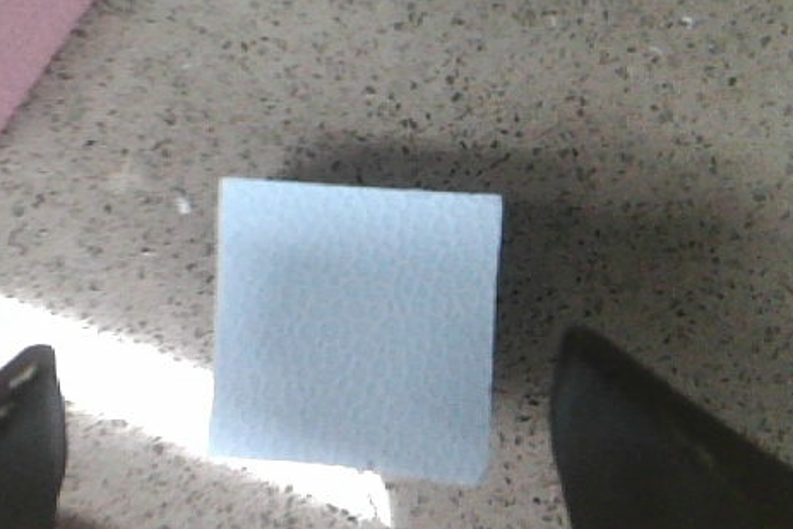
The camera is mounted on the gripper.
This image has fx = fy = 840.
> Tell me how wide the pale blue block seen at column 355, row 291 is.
5.5 centimeters.
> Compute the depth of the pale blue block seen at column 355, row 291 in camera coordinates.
16.9 centimeters.
